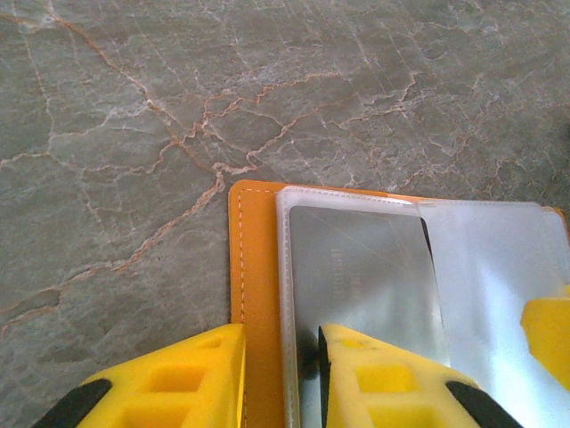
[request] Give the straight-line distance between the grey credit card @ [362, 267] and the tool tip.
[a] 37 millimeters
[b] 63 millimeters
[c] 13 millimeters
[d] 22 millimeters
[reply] a
